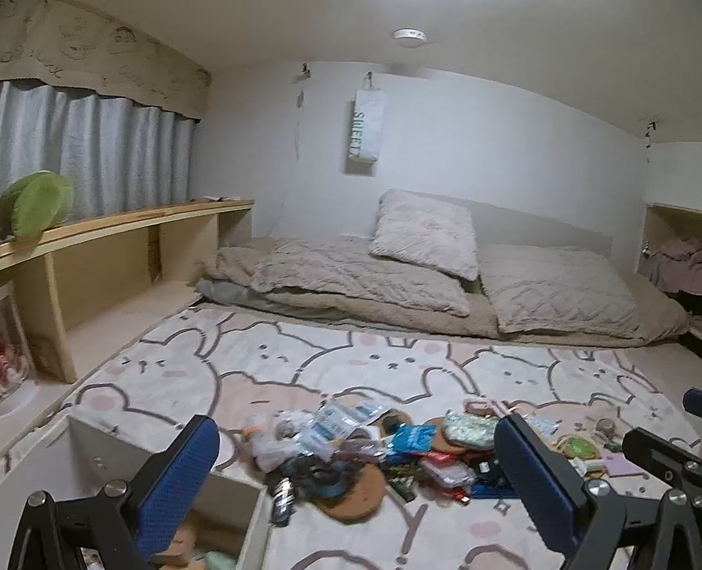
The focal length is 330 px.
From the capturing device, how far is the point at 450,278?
1.09 m

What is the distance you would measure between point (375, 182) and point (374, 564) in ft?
4.19

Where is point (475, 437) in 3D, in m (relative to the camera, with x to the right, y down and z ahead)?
(0.195, 0.231, 0.445)

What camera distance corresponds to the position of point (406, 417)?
558 millimetres

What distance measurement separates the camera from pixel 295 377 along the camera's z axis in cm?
66.5

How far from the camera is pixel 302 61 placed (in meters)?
1.18

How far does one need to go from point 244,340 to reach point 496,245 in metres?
1.00

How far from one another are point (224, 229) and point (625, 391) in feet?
5.21

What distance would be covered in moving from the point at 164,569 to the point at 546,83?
171.4cm

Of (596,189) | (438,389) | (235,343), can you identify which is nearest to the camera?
(438,389)

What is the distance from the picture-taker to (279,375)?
66.1 cm

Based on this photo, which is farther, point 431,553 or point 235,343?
point 235,343

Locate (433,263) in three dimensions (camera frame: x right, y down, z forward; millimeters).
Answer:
(279, -77, 1089)

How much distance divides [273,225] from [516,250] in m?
1.01

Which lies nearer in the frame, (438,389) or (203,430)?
(203,430)

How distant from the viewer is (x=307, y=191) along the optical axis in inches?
52.91

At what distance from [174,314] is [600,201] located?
1804mm

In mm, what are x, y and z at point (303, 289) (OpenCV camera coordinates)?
(-138, 13, 961)

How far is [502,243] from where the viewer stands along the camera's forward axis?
4.309ft

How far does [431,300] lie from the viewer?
98.1 centimetres

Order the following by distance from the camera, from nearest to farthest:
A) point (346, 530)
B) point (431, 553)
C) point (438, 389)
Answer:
point (431, 553) → point (346, 530) → point (438, 389)

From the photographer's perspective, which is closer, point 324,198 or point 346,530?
point 346,530

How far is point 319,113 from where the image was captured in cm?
124.7
